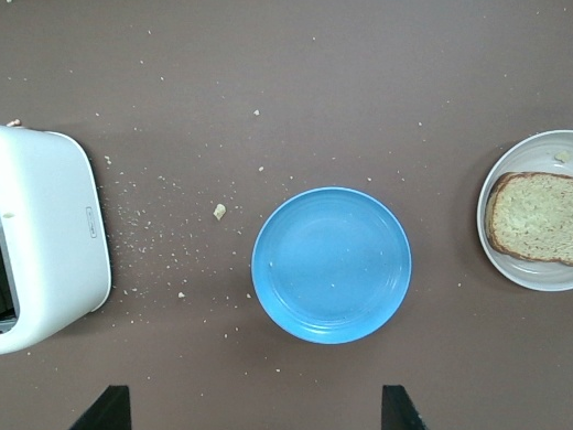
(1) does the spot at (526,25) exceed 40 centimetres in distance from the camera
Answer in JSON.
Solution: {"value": true}
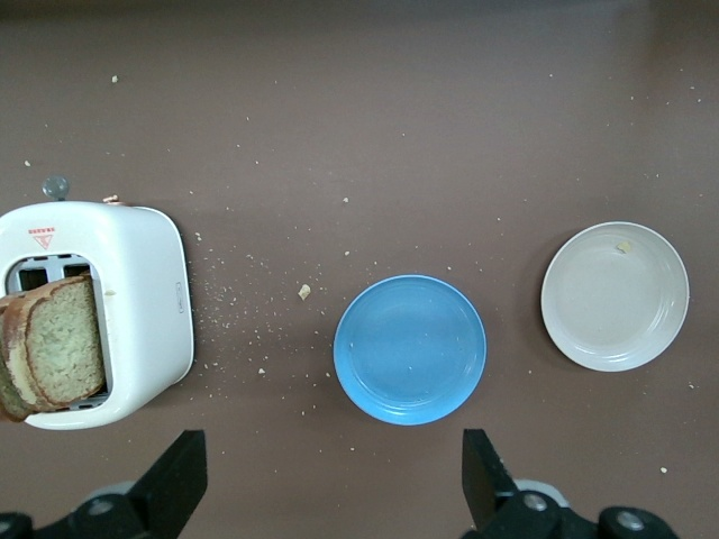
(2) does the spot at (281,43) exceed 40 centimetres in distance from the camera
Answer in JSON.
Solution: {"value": true}
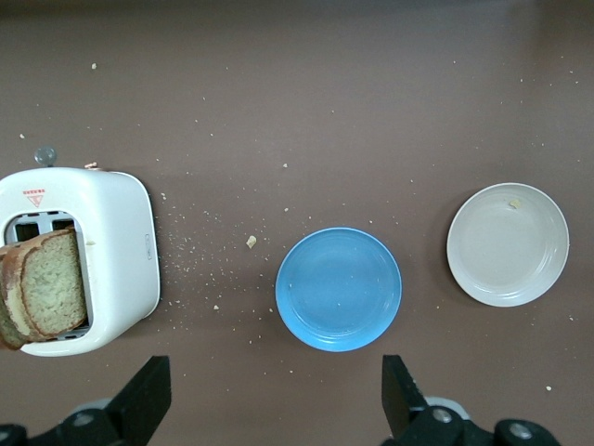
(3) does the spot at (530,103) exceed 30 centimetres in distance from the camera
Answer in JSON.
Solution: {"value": true}
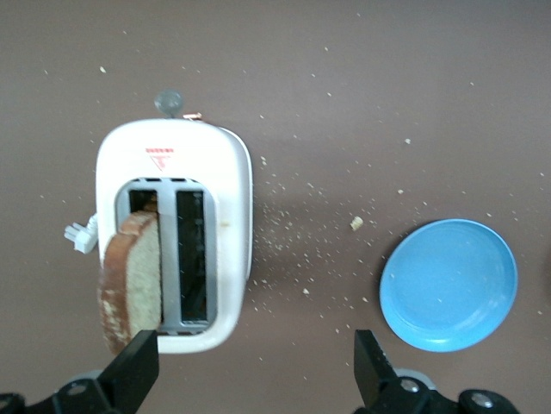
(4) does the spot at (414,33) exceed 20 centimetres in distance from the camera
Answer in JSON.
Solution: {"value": true}
